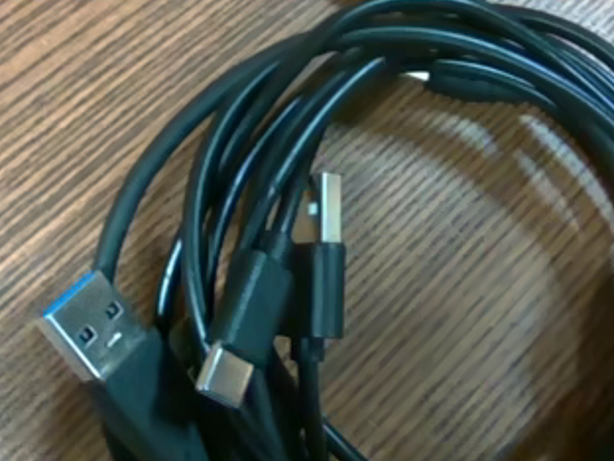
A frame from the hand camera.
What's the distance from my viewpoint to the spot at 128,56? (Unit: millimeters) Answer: 129 millimetres
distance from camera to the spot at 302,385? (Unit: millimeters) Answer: 110 millimetres
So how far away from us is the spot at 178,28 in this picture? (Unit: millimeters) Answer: 132 millimetres
